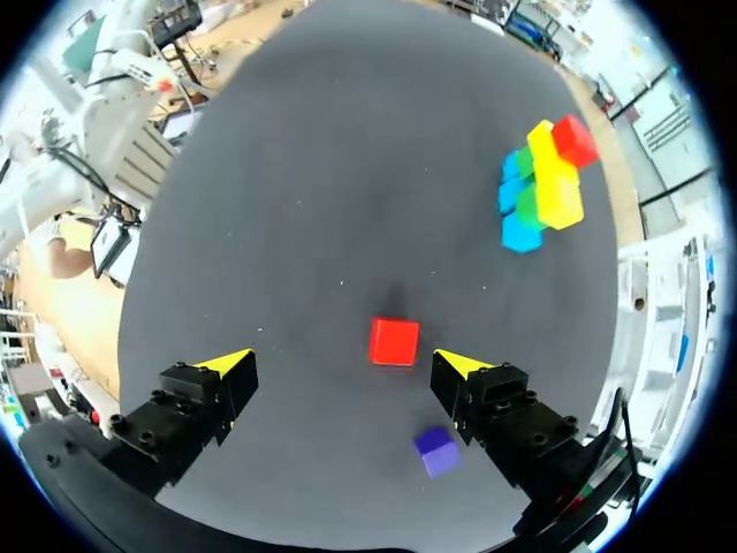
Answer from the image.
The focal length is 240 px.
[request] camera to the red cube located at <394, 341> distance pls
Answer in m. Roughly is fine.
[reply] Approx. 0.16 m
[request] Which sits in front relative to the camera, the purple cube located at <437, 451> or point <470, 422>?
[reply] Point <470, 422>
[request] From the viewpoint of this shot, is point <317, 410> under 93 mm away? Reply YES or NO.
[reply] NO
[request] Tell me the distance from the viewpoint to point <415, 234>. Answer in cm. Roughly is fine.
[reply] Approx. 20 cm
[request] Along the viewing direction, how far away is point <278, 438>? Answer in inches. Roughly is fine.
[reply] Approx. 7 in
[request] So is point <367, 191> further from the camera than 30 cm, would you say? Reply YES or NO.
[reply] NO
